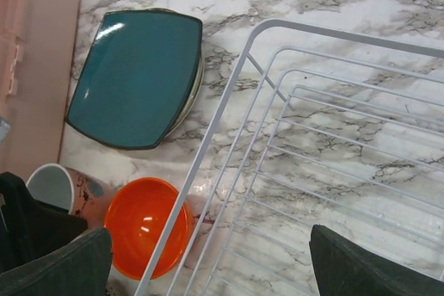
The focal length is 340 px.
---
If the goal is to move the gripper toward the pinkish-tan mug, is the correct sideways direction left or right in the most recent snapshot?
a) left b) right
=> a
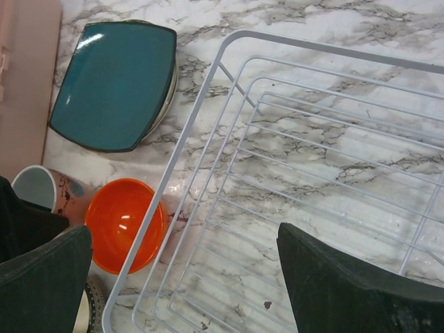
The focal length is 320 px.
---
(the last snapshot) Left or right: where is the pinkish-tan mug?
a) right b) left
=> b
